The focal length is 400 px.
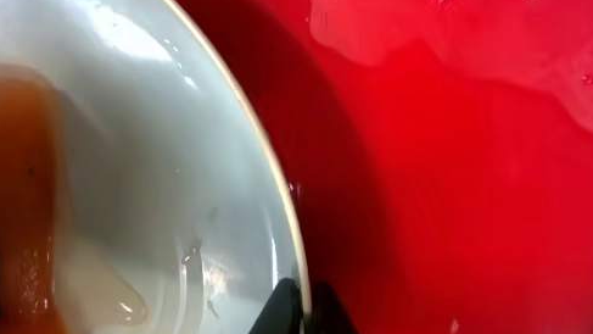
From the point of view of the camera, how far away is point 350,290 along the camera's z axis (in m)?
0.10

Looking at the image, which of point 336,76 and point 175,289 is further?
point 175,289

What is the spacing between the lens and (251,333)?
0.07m

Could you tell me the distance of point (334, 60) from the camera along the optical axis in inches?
3.45

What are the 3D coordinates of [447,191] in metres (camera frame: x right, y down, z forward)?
(0.034, 0.005, 0.087)

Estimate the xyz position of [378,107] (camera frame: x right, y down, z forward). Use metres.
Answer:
(0.018, -0.013, 0.087)

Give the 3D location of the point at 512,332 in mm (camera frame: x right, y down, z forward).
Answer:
(49, 38, 90)

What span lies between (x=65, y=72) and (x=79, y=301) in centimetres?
6.9

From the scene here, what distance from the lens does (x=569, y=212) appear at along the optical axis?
81 mm

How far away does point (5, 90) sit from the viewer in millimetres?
112

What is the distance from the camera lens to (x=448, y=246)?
9.0 cm

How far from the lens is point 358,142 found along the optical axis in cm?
9.0

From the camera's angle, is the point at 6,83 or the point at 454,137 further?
the point at 6,83

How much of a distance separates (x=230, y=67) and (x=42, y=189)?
70 millimetres

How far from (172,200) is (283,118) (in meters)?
0.04

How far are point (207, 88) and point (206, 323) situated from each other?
6.5 centimetres

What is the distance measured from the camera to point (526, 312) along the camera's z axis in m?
0.09

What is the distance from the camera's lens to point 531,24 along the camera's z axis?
75mm

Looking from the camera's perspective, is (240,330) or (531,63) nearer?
(531,63)

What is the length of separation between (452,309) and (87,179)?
102 mm

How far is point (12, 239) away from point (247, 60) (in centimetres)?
9.0
